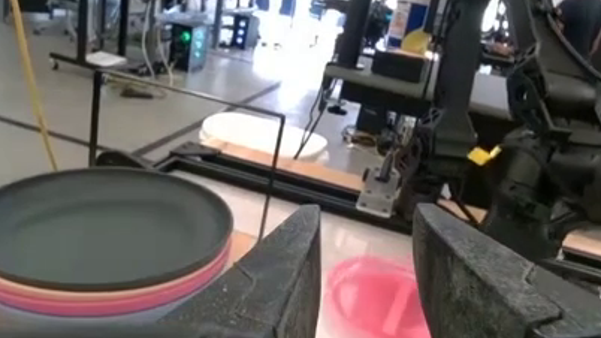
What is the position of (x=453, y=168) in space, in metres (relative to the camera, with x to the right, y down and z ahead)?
(0.207, -0.001, 0.641)

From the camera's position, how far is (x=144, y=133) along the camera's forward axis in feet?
9.774

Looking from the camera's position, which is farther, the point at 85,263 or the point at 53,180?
the point at 53,180

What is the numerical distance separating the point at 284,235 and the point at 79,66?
4222mm

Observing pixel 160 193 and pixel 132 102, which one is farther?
pixel 132 102

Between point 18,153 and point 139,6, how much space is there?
2.148 m

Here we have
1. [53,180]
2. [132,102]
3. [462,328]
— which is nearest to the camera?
[462,328]

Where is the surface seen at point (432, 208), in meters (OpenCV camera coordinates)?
(0.028, 0.008, 0.102)

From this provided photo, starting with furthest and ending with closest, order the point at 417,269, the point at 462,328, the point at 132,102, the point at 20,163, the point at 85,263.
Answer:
the point at 132,102
the point at 20,163
the point at 85,263
the point at 417,269
the point at 462,328

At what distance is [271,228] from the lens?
0.622 m

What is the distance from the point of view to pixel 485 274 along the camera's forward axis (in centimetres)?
7.1

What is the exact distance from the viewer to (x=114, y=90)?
3.663 meters

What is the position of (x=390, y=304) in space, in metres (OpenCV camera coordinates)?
(0.096, 0.142, 0.511)

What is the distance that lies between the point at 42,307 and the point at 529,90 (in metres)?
0.438

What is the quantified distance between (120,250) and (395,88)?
2.292ft

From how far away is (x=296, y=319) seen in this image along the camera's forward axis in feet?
0.240

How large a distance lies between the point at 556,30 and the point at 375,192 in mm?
352

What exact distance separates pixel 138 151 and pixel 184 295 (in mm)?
2539

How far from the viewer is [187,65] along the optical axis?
14.607ft

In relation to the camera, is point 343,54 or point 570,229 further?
point 343,54

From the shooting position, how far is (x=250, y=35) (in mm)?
4869

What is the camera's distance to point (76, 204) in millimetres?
442

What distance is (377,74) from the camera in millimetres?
1031
